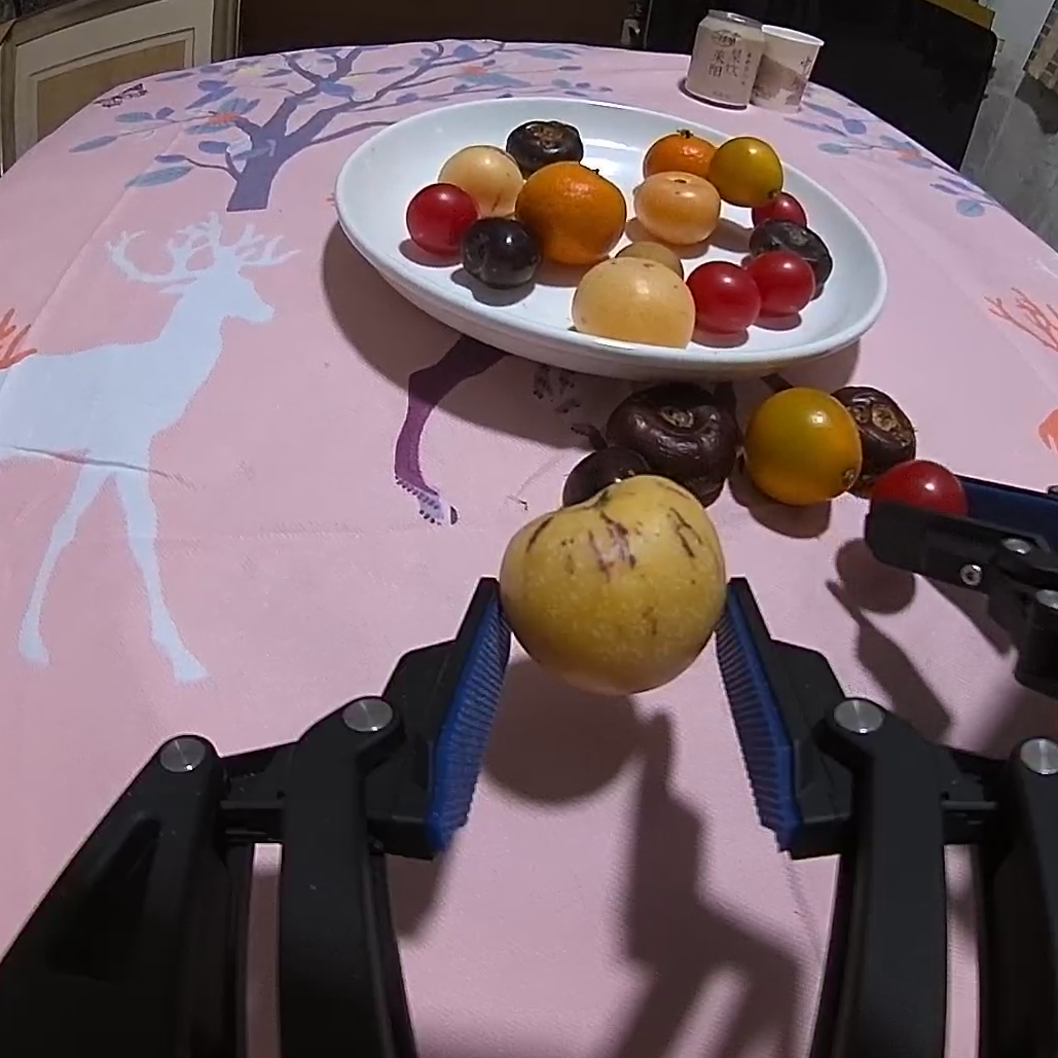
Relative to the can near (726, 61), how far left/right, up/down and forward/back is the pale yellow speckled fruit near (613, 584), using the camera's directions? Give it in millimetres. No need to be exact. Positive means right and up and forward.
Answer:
-107, -376, -403
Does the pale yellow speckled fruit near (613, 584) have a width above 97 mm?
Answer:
no
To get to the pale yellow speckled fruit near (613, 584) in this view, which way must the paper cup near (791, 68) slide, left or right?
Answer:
left
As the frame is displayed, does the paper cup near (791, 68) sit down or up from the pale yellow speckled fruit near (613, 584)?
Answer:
up
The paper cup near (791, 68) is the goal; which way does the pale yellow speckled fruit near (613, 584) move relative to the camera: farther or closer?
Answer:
farther
